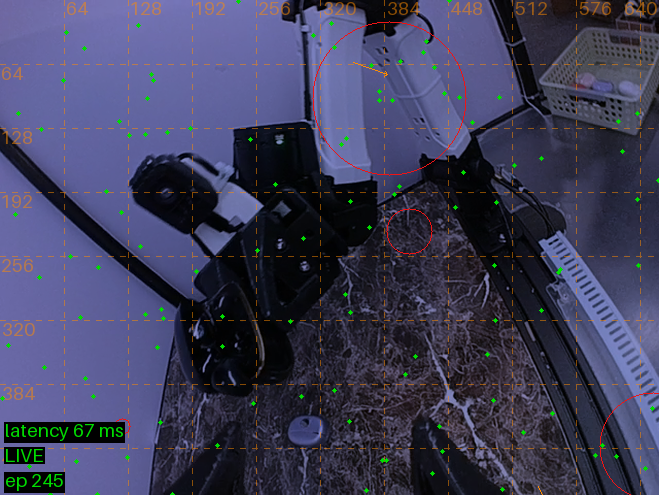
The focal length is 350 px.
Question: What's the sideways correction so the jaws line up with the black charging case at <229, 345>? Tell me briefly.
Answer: About 0.044 m left.

